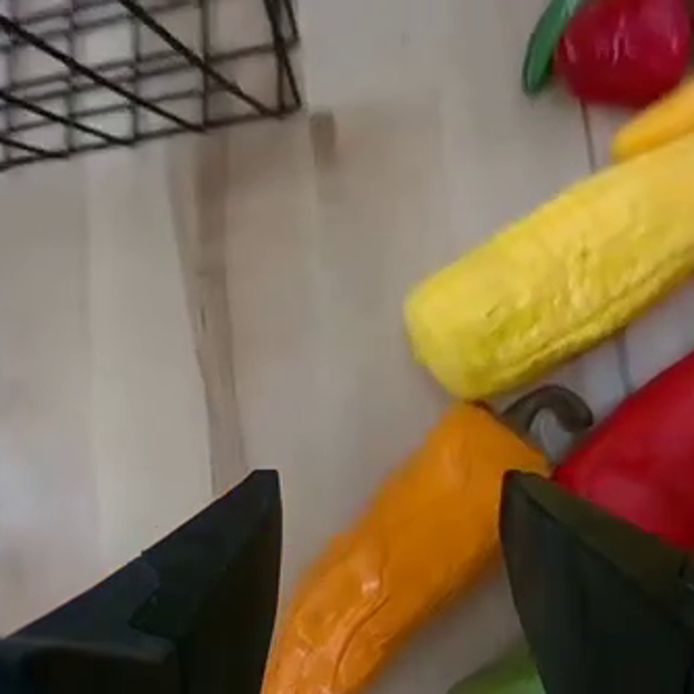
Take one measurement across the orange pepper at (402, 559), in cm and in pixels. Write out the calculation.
True size: about 3.1 cm
Endpoints: (358, 521), (449, 600)
Apparent size = sqrt((449 - 358)^2 + (600 - 521)^2) = 121 px
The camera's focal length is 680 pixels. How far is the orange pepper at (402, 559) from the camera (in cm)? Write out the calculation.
Distance = focal length * true size / apparent size = 680 * 3.1 / 121 = 17.4 cm
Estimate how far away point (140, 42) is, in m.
0.249
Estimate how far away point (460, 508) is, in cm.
17.0
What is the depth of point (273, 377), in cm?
21.8
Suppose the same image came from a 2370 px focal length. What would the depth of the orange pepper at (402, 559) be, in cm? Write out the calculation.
Distance = focal length * true size / apparent size = 2370 * 3.1 / 121 = 60.7 cm
